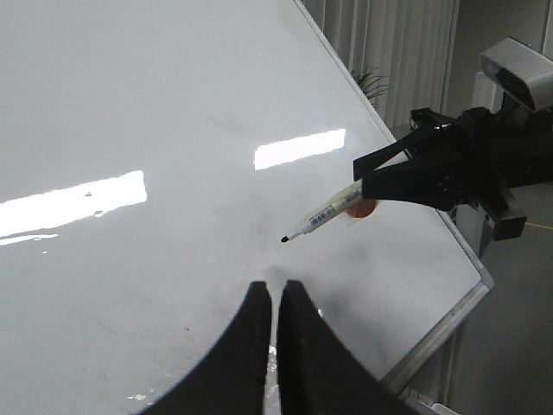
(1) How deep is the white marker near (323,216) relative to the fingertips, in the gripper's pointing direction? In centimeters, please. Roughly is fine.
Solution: approx. 24 cm
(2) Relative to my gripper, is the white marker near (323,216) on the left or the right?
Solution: right
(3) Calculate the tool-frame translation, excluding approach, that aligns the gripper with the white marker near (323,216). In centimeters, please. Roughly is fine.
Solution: right 4 cm, then down 8 cm
